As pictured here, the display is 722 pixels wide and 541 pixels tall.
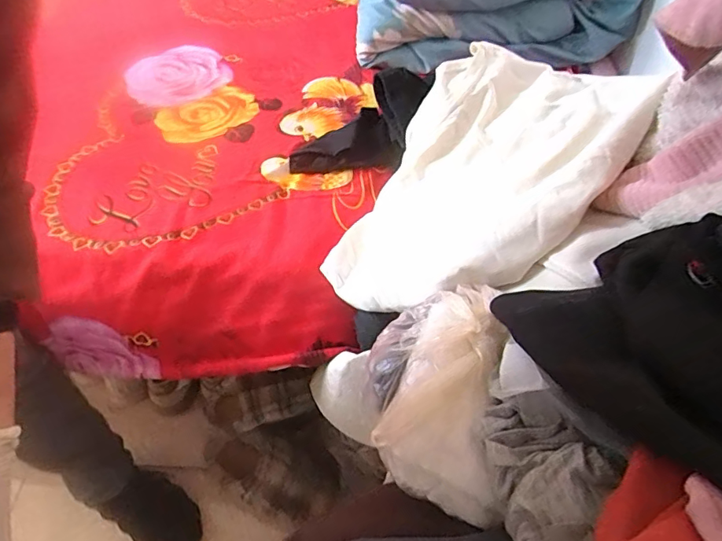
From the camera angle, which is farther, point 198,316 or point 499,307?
point 198,316

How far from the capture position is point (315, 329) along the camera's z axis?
2.014ft

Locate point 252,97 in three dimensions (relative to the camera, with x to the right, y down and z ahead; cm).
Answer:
(-17.9, -28.3, 83.6)

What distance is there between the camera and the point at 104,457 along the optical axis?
2.477ft

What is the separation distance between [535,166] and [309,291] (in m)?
0.290

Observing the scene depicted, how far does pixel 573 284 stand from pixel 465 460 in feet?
0.631

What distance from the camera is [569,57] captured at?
33.41 inches

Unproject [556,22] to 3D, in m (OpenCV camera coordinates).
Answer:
(0.332, -0.422, 0.866)

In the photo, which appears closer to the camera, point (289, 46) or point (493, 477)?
point (493, 477)

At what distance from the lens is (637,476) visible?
233 mm

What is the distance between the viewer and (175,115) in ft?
2.673

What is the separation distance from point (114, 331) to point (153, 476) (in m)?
0.365

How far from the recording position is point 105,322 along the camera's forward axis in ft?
2.050

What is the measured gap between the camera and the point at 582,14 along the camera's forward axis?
0.829m

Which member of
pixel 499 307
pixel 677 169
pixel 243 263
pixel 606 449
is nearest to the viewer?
pixel 606 449

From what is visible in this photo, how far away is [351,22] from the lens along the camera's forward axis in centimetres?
92.8

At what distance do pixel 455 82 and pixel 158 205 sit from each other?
420mm

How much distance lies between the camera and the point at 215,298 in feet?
2.054

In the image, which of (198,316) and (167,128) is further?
(167,128)

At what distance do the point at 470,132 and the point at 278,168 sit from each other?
271 mm

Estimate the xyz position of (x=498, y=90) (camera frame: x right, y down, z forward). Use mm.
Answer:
(174, -229, 646)

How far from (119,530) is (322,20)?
0.957m

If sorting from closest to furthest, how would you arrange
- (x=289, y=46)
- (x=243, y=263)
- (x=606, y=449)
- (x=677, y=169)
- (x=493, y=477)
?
(x=606, y=449) → (x=493, y=477) → (x=677, y=169) → (x=243, y=263) → (x=289, y=46)
